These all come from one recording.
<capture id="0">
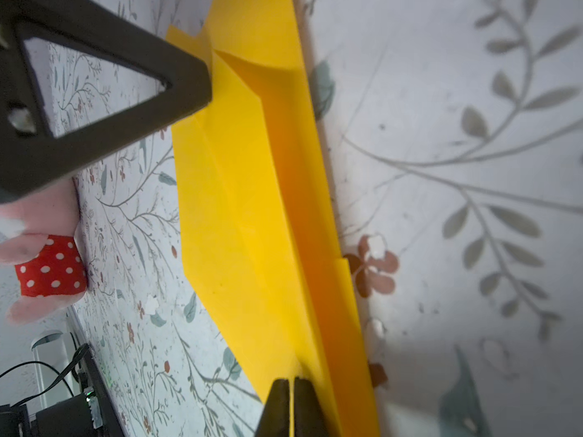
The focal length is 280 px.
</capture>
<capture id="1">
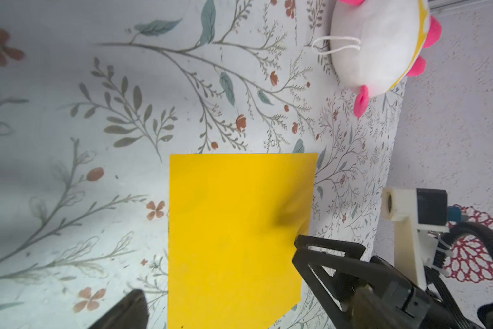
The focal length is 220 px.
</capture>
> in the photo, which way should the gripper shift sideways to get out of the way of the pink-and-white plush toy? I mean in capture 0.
Right
